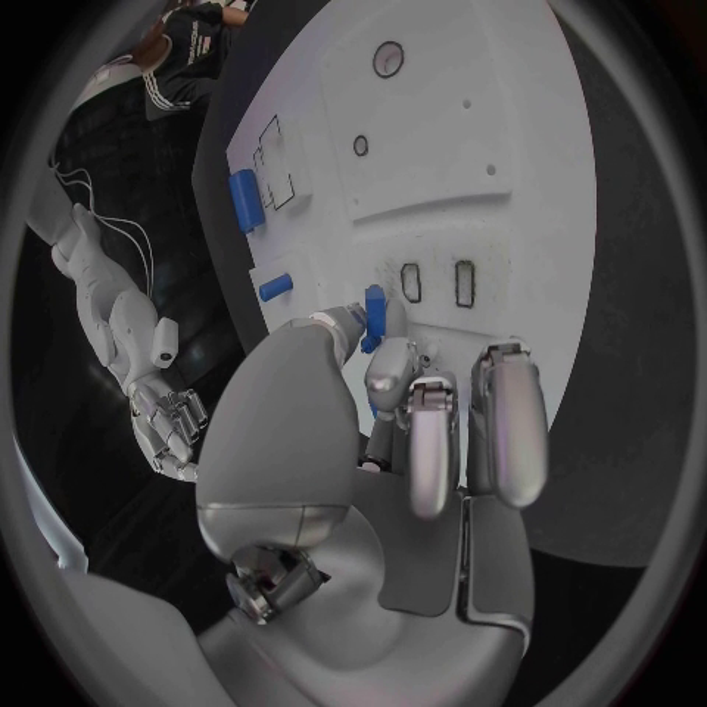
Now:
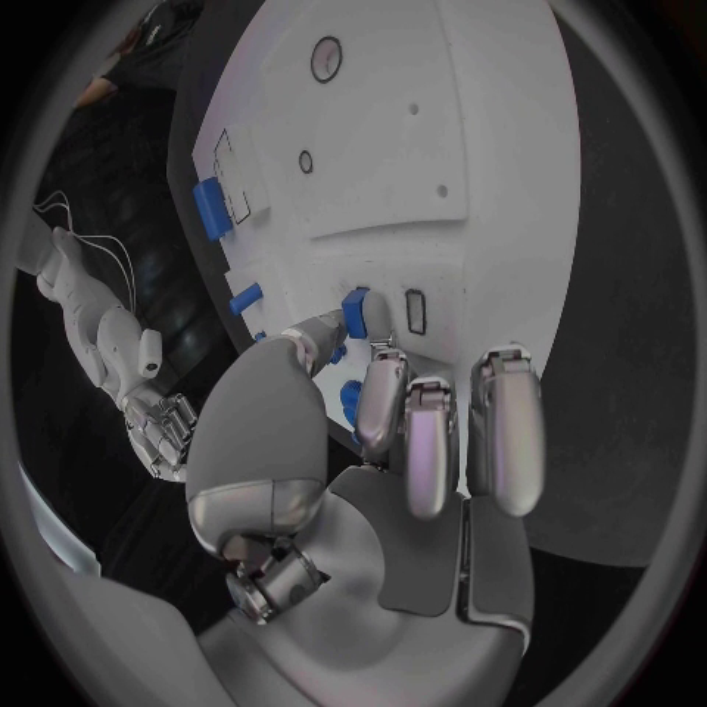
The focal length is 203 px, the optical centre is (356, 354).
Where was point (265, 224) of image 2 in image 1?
[304, 213]
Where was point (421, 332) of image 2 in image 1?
[469, 304]
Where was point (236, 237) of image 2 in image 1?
[267, 231]
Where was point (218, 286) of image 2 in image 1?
[237, 289]
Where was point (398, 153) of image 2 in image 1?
[452, 138]
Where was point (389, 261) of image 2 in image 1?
[440, 234]
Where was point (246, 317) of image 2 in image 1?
[268, 314]
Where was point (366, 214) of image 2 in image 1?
[419, 191]
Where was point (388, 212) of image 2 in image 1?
[441, 188]
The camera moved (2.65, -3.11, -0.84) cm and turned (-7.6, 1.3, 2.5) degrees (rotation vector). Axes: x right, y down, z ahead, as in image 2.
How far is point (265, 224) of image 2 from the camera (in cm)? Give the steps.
Match in image 1: (304, 213)
Lens distortion: too large to triangulate
Depth ~ 16.6 cm
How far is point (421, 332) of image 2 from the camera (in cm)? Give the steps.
Match in image 1: (469, 304)
Lens distortion: too large to triangulate
Depth ~ 11.7 cm
